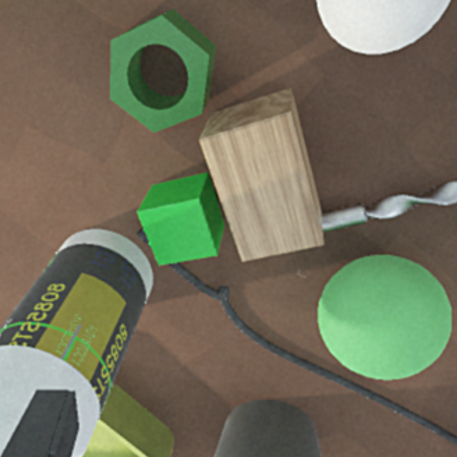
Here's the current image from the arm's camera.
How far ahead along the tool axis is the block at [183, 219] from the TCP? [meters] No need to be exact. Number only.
0.11

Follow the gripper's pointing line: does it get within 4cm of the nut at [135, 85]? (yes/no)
No

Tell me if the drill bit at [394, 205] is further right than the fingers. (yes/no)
Yes

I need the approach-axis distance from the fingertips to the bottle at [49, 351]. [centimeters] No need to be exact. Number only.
7

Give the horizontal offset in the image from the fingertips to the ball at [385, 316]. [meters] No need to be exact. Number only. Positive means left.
-0.06

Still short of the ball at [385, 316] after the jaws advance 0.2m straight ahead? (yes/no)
No

